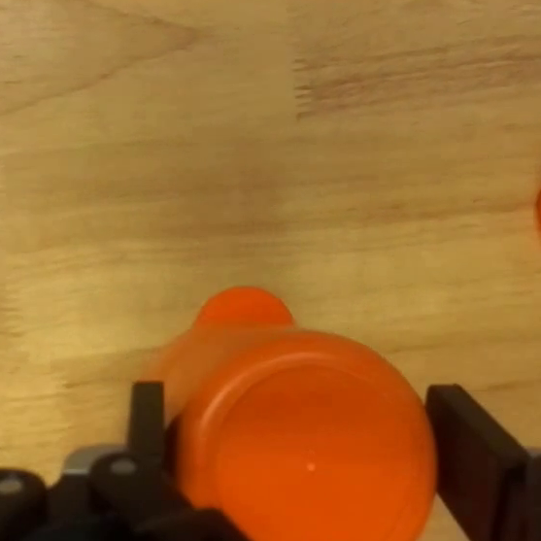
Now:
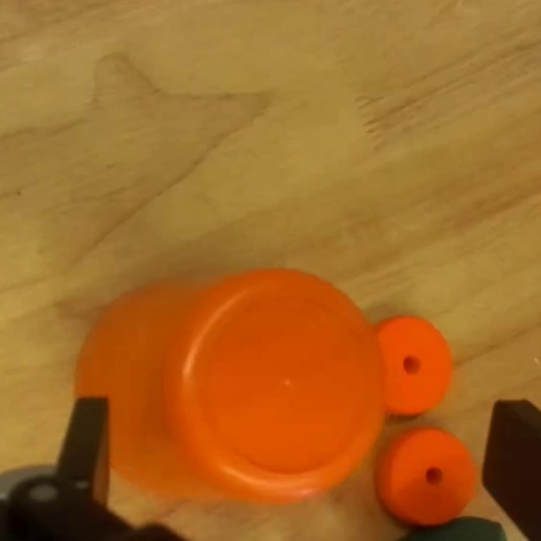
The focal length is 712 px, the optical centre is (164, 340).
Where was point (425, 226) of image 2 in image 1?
[327, 209]
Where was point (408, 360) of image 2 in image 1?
hidden
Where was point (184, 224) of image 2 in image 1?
[70, 131]
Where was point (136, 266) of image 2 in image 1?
[10, 156]
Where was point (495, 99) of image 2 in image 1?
[458, 102]
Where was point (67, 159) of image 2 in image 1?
out of view
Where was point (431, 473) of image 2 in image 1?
hidden
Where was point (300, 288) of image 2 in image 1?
moved
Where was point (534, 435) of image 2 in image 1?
on the gripper
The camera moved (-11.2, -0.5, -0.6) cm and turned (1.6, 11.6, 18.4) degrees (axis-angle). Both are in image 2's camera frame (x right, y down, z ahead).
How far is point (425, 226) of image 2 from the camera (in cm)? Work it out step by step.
In image 1: (327, 209)
Lens distortion: small
With the camera's turn undone = (327, 209) rotated by (-1.6, -11.6, -18.4) degrees = (137, 211)
Disparity in x = 137 − 425 = -288 px
Pixels from centre = 137 − 164 = -27 px
Depth = (focal length × move right − pixels from centre × move ahead) / disparity = (712 × (-11.2) − (-27) × (-0.6)) / (-288) = (-7974.4 − 16.2) / (-288) = -7990.6 / (-288) = 27.7 cm
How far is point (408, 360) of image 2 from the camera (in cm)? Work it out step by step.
In image 1: hidden, so can't triangulate
Estimated depth ≈ 26.6 cm
